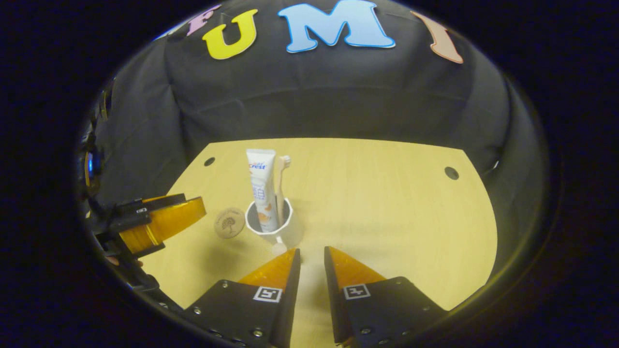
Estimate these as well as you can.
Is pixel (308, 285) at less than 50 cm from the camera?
yes
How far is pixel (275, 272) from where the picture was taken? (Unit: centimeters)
9.7 cm
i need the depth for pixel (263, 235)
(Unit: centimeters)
20.1 cm
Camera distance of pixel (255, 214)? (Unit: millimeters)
248 mm
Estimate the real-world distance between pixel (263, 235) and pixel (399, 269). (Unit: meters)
0.241 m
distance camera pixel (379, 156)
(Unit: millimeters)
416 mm
